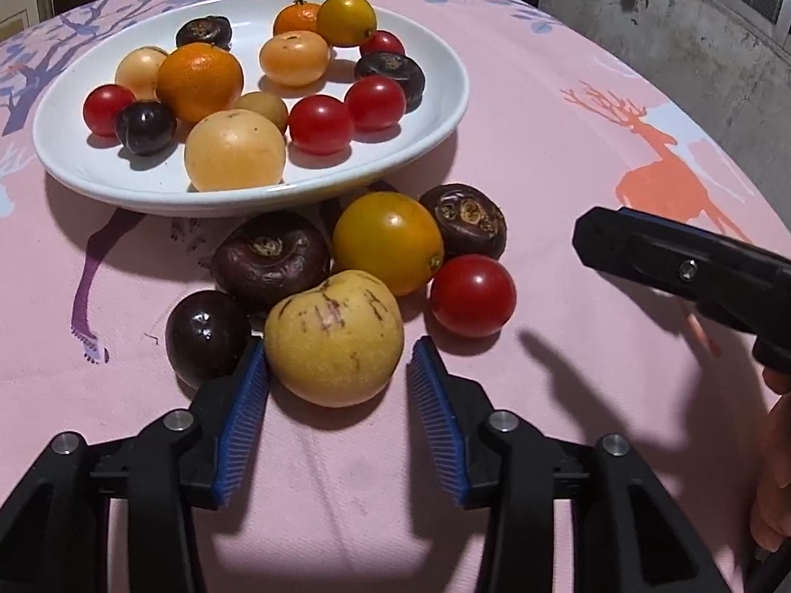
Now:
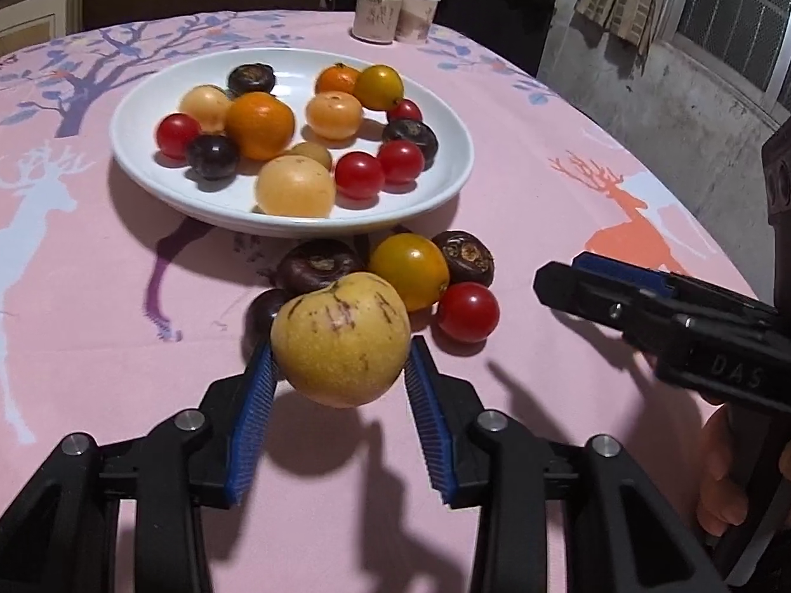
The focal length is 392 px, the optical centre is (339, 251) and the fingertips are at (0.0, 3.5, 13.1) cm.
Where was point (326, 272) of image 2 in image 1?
[273, 259]
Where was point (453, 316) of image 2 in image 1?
[452, 304]
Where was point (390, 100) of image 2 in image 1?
[361, 32]
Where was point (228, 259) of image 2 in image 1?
[164, 250]
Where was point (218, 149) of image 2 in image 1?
[146, 117]
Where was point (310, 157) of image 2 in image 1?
[251, 109]
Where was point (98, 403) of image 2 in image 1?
[30, 441]
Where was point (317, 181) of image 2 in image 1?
[255, 137]
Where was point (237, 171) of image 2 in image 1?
[175, 140]
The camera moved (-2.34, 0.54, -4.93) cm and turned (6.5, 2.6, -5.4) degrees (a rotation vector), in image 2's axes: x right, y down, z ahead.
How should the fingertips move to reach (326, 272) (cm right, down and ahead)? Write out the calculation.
Same point in image 1: (273, 259)
Lens distortion: small
Without the rotation = (273, 259) rotated by (-6.5, -2.6, 5.4) degrees = (251, 297)
Disparity in x = 251 - 326 = -75 px
Pixels from centre = 251 - 339 = -88 px
Depth = (focal length * move right - pixels from centre * move ahead) / disparity = (392 * (-2.34) - (-88) * (-4.93)) / (-75) = (-917.28 - 433.84) / (-75) = -1351.12 / (-75) = 18.0 cm
Right of the camera = (x - centre x) * depth / focal length = (326 - 339) * 18.0 / 392 = -0.6 cm
Down from the camera = (y - centre y) * depth / focal length = (272 - 251) * 18.0 / 392 = 1.0 cm
Offset = (right, down, depth) - fingertips = (-0.6, 1.0, 18.0) - (0.0, 3.5, 13.1) = (-0.6, -2.5, 4.9) cm
Between the fingers? no
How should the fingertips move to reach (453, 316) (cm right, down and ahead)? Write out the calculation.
Same point in image 1: (452, 304)
Lens distortion: small
Without the rotation = (452, 304) rotated by (-6.5, -2.6, 5.4) degrees = (428, 359)
Disparity in y = 359 - 316 = 43 px
Pixels from centre = 359 - 251 = 108 px
Depth = (focal length * move down - pixels from centre * move ahead) / disparity = (392 * 0.54 - 108 * (-4.93)) / 43 = (211.68 - (-532.44)) / 43 = 744.12 / 43 = 17.3 cm
Right of the camera ≈ 5.3 cm
Down from the camera ≈ 3.0 cm
Offset = (right, down, depth) - fingertips = (5.3, 3.0, 17.3) - (0.0, 3.5, 13.1) = (5.3, -0.5, 4.2) cm
Between the fingers? no
